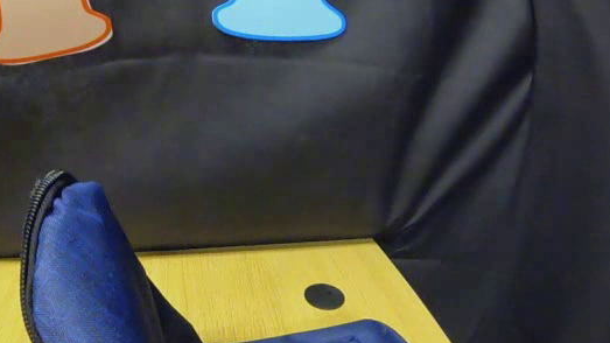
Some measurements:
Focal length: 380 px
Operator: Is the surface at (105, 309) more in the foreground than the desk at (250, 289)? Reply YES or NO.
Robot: YES
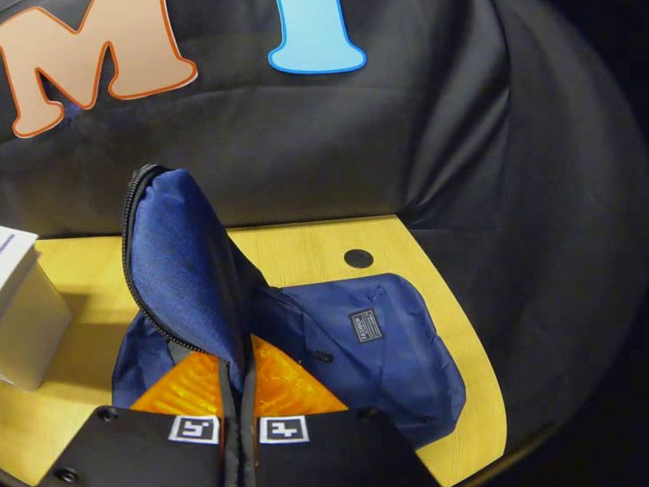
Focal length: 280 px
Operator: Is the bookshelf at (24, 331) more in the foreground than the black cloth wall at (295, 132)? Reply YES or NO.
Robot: YES
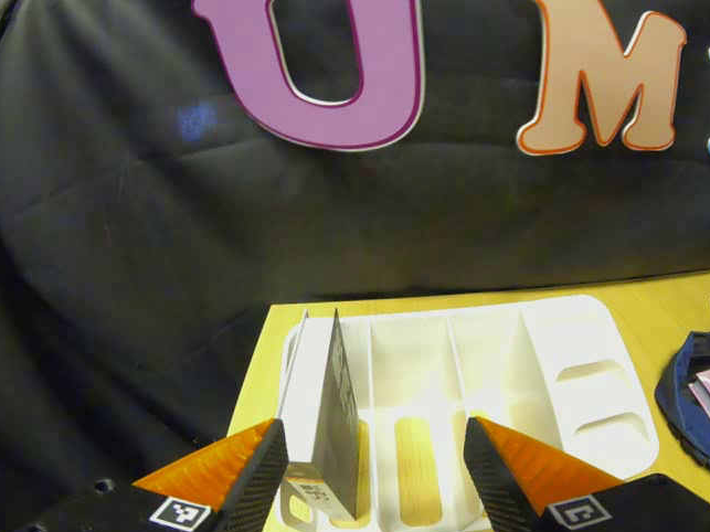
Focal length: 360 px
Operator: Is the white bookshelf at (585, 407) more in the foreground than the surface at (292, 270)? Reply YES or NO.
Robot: YES
